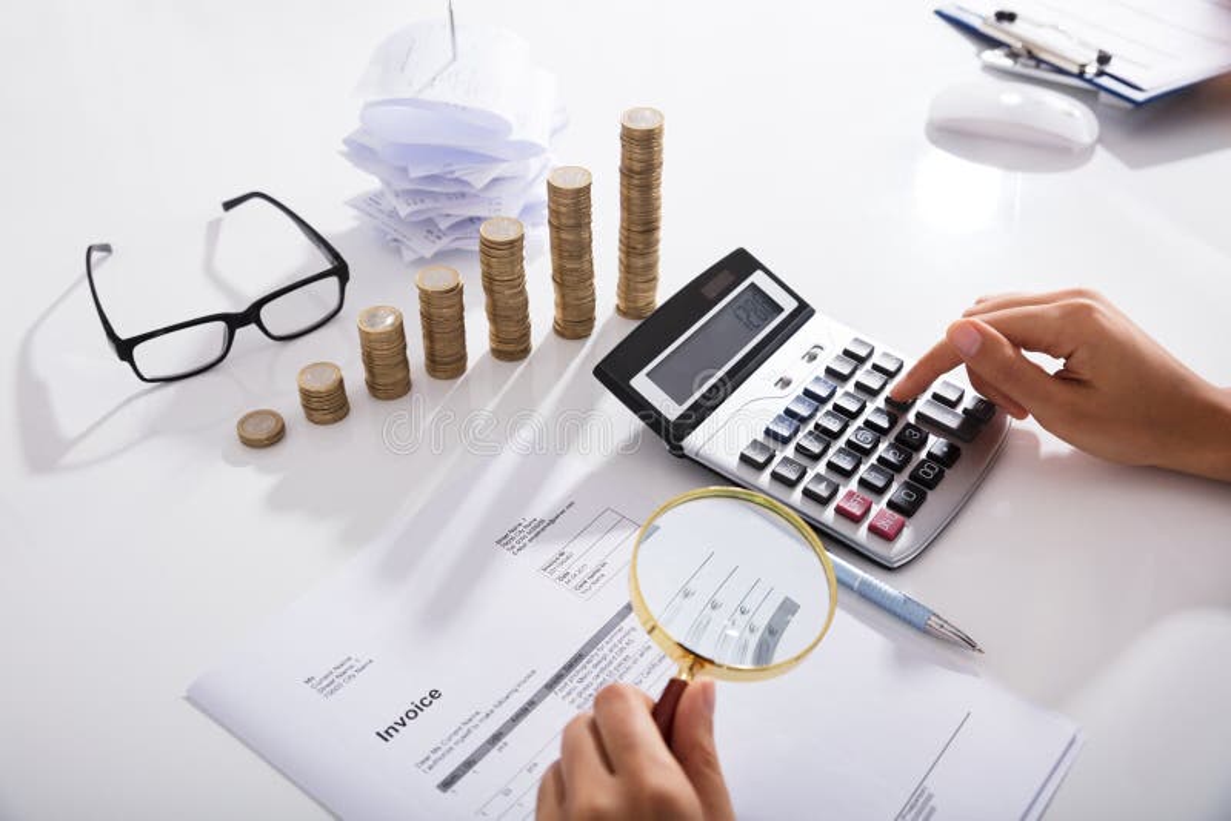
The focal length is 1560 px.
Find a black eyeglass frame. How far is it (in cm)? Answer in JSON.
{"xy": [228, 317], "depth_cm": 81.3}
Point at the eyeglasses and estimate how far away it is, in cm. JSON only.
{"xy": [222, 329], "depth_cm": 84.1}
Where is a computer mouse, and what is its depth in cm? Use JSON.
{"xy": [1016, 114], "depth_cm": 98.2}
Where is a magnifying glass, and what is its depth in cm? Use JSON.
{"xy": [730, 589], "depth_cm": 63.7}
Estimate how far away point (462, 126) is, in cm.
86.9
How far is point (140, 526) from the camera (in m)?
0.737
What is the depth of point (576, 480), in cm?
75.8
